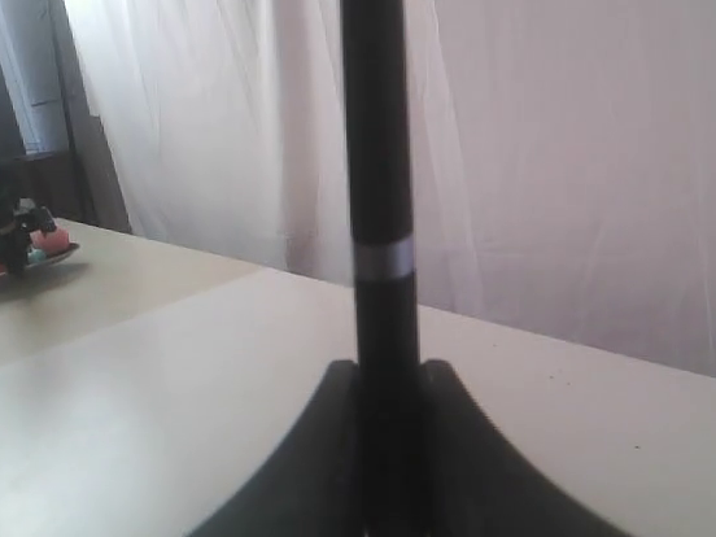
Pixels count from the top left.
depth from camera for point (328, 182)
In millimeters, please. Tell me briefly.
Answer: I'd estimate 1150mm.
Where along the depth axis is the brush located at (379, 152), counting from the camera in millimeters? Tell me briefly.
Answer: Estimated at 90mm.
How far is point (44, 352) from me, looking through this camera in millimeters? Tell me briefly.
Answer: Approximately 984mm.
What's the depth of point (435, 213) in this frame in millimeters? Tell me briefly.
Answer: It's about 962mm away.
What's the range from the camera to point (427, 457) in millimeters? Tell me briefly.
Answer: It's about 101mm away.
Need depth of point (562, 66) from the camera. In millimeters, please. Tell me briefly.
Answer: Looks like 716mm.
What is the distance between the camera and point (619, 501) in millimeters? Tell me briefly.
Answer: It's roughly 489mm from the lens.
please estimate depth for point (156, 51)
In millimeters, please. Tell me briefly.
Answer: It's 1508mm away.
